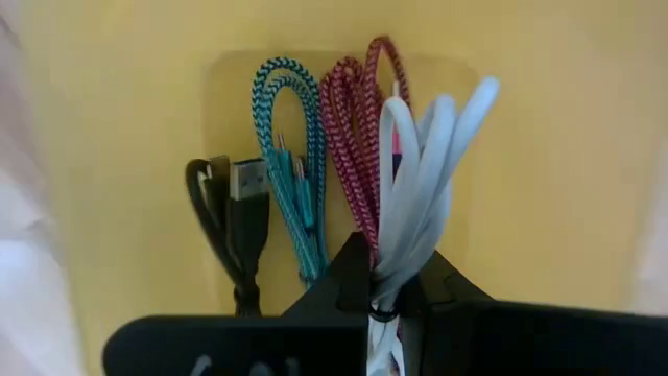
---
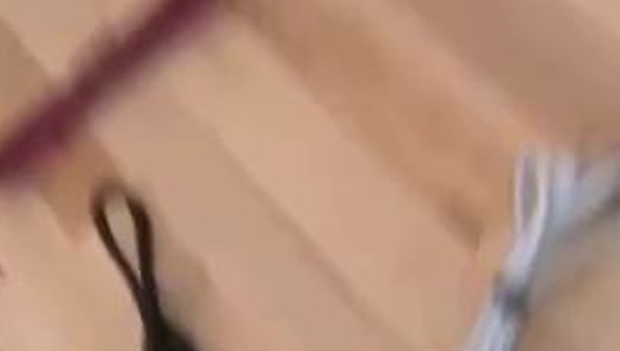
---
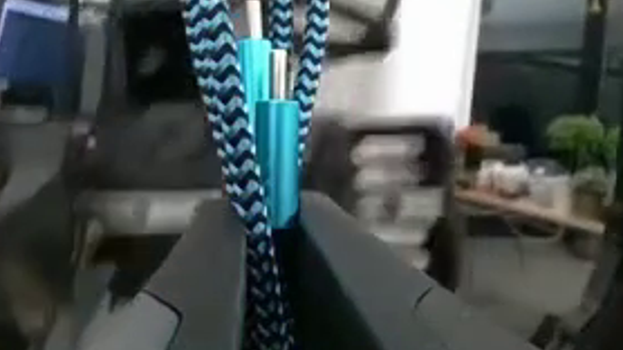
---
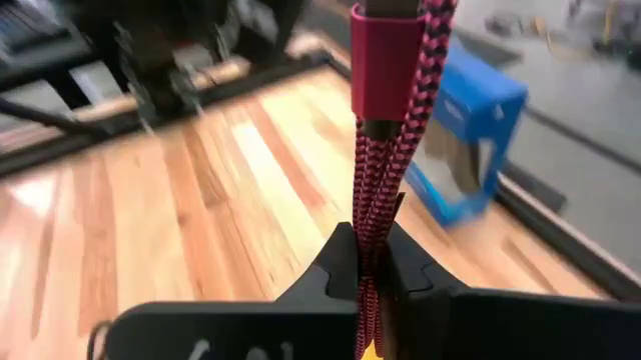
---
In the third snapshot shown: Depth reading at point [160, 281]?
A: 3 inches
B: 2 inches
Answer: A
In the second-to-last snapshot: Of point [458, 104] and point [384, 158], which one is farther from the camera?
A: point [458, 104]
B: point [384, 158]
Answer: A
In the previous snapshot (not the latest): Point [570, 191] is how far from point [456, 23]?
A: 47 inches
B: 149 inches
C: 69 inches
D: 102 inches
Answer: C
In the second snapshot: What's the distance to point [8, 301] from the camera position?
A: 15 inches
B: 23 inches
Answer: A
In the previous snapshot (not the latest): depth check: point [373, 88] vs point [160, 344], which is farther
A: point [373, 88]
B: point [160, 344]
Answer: A
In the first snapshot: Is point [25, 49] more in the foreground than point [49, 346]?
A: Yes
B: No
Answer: A
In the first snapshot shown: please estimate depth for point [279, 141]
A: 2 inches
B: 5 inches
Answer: B
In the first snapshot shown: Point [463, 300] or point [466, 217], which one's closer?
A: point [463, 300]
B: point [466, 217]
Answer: A
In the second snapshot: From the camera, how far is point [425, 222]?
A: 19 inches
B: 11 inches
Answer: B
